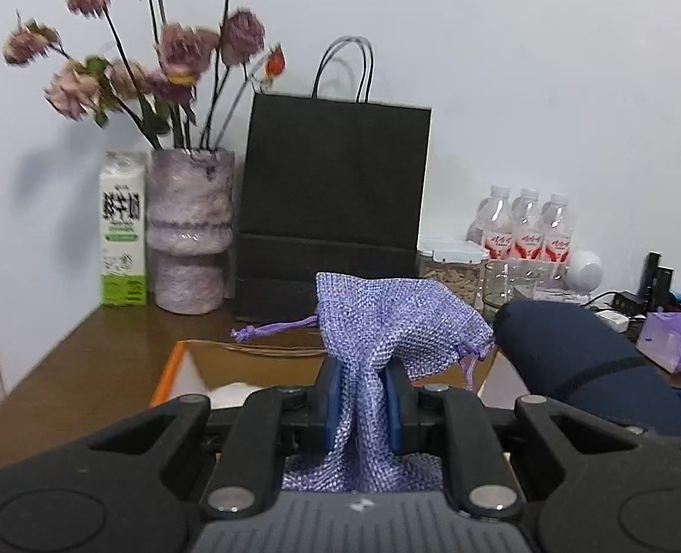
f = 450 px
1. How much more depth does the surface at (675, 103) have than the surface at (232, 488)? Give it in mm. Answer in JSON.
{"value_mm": 632}
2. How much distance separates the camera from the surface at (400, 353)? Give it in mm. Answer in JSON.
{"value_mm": 150}
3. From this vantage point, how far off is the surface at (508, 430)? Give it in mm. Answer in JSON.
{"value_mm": 91}
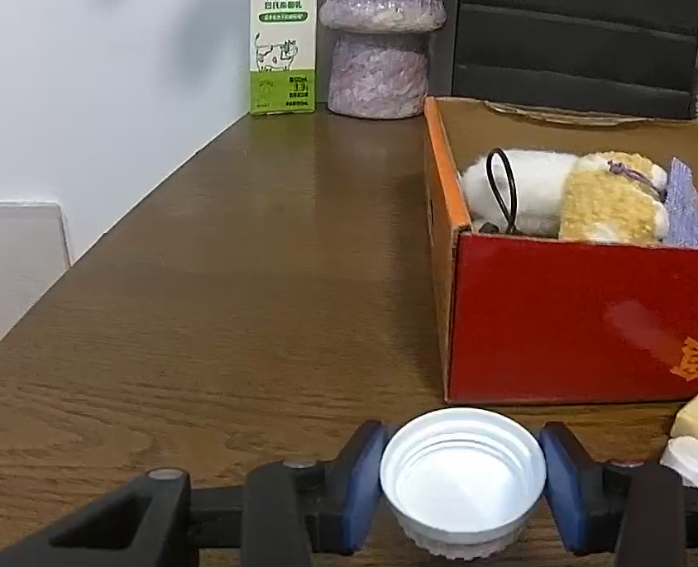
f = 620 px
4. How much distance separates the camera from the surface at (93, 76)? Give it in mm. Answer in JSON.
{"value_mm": 768}
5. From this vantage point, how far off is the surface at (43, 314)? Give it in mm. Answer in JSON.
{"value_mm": 293}
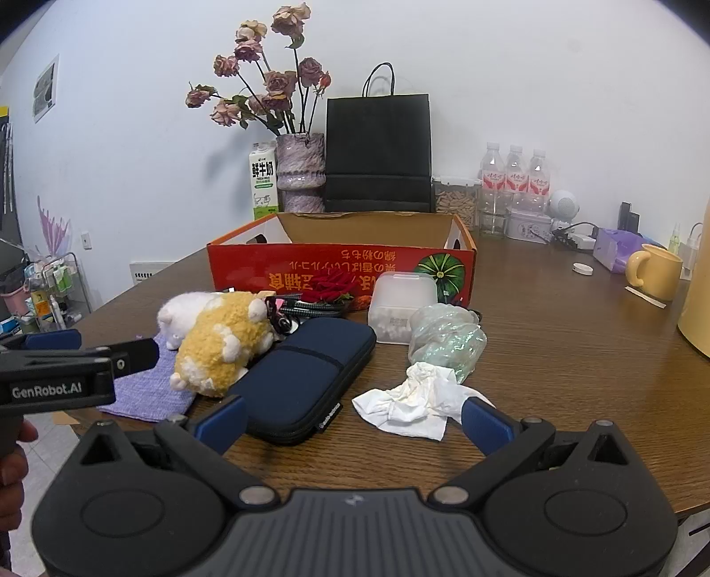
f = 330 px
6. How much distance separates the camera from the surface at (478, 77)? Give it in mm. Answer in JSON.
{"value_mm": 622}
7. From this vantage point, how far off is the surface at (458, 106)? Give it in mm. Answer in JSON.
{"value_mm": 677}
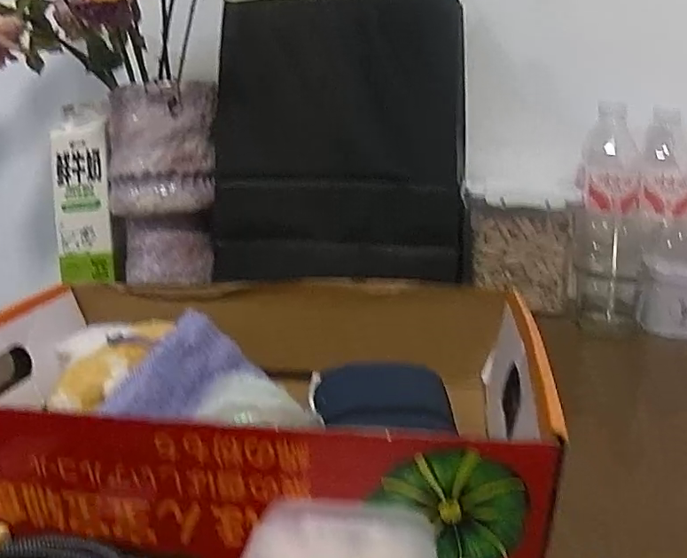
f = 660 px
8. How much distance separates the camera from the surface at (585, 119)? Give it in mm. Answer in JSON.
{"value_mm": 680}
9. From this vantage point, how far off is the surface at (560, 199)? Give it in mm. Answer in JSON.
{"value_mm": 598}
